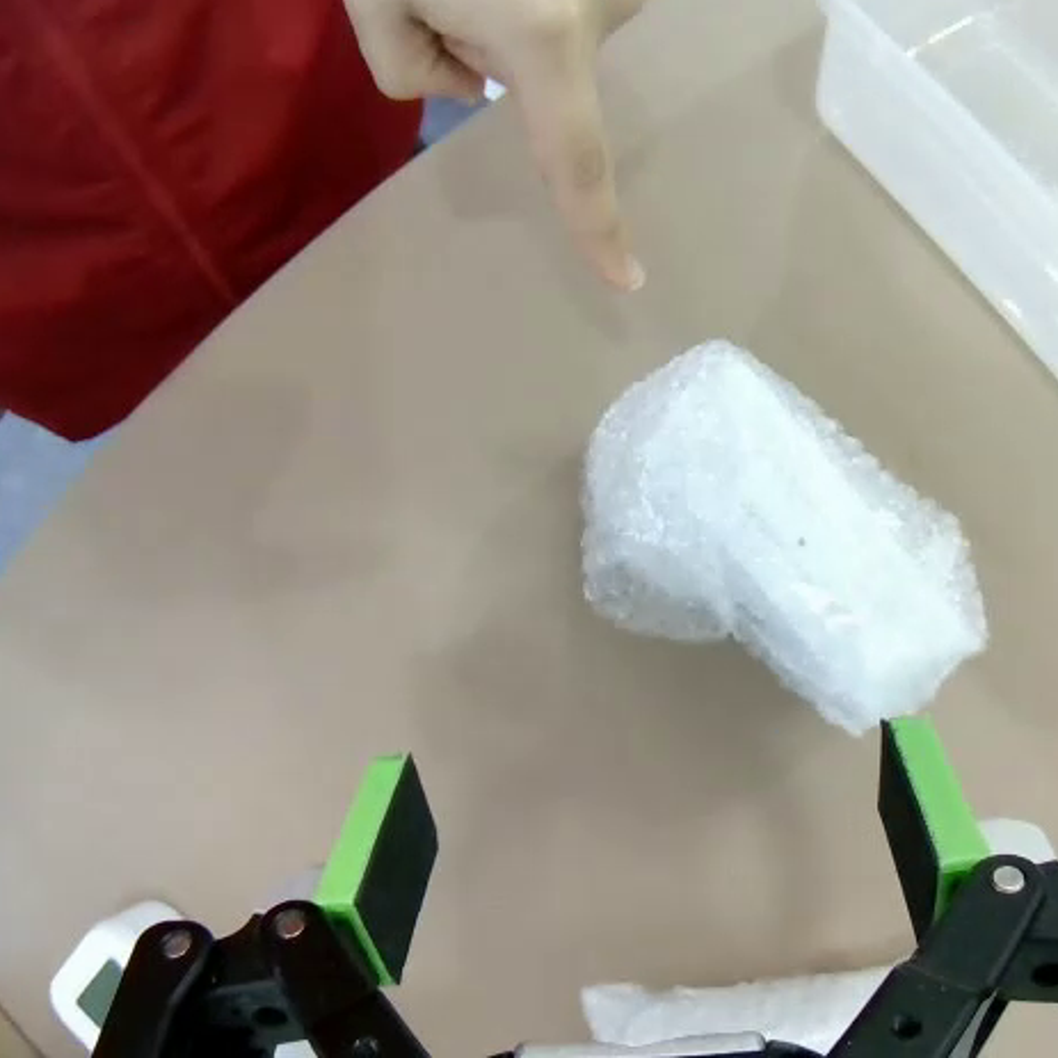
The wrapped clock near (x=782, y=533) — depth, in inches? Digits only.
10.3
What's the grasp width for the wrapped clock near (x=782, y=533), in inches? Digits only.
3.4
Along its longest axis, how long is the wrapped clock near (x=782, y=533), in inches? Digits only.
5.8
